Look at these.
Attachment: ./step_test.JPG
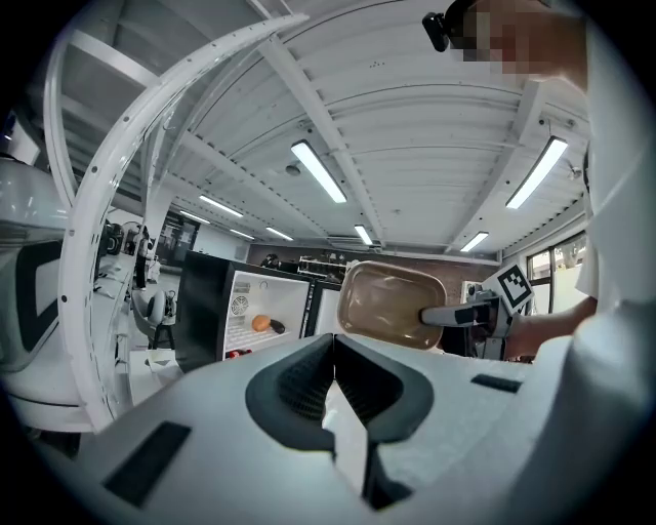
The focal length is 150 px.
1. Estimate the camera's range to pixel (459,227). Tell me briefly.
Depth: 2.84 m.
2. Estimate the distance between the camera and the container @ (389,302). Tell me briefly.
Somewhere near 0.23 m.
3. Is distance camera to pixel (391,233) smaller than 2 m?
no
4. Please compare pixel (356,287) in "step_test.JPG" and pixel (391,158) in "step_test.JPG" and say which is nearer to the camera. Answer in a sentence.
The nearer one is pixel (356,287) in "step_test.JPG".
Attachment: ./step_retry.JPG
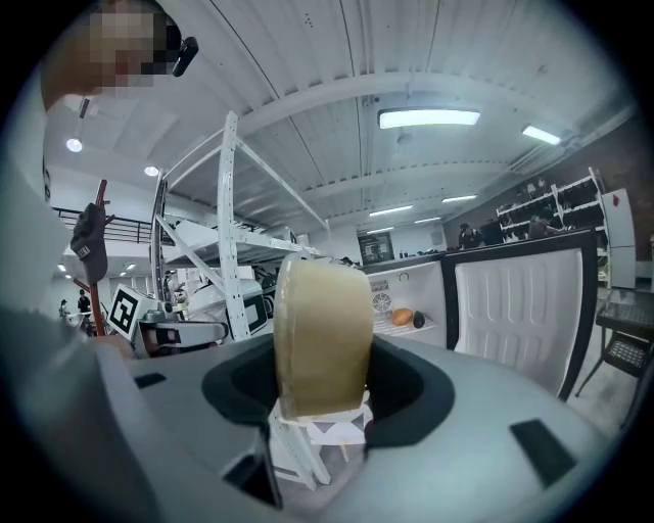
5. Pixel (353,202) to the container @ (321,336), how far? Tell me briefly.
Around 4.29 m, point to point.
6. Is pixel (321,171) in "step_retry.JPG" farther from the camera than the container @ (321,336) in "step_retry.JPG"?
yes
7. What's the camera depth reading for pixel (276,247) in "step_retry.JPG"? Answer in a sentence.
That's 0.72 m.
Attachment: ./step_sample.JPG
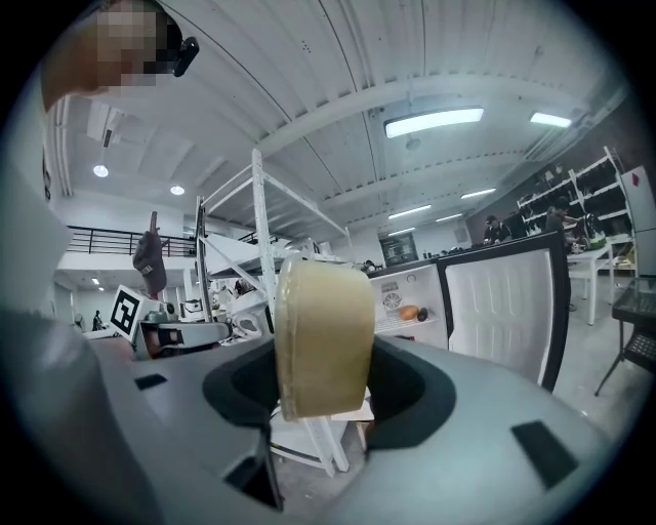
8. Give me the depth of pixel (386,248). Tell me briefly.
Somewhere near 4.86 m.
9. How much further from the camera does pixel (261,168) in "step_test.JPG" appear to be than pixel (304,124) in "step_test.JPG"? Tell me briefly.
0.93 m, approximately.
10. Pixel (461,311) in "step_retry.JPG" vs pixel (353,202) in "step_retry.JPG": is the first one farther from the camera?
no
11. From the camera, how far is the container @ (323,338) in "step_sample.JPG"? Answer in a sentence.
It's roughly 0.07 m from the lens.
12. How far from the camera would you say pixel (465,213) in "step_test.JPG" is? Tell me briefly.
Somewhere near 2.29 m.
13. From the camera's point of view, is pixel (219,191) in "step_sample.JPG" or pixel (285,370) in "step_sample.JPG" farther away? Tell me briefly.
Pixel (219,191) in "step_sample.JPG".
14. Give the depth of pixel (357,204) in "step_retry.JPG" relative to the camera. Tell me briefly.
4.17 m, roughly.
